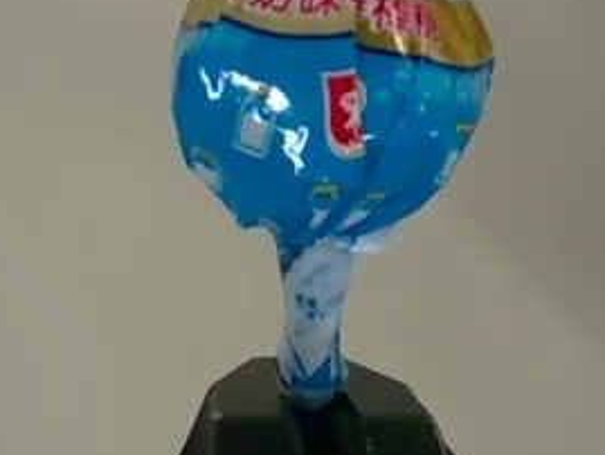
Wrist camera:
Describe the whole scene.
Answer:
A wrapped lollipop fills the upper middle of the view, its top cut off by the edge of the photo. The wrapper is blue with small bottle pictures, a red label and a gold band with red Chinese characters, and it is twisted tightly below the candy. Black gripper fingers are at the bottom, and the background is plain beige-grey.
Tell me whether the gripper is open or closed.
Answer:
The gripper looks closed around the lower end of the lollipop.
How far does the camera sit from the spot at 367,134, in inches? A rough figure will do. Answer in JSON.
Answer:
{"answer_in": 3}
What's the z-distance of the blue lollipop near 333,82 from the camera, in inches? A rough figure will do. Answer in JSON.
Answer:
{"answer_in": 3}
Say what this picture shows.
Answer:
A lollipop in a shiny blue and gold wrapper stands upright, with black gripper fingers at its lower end against a plain beige-grey background.
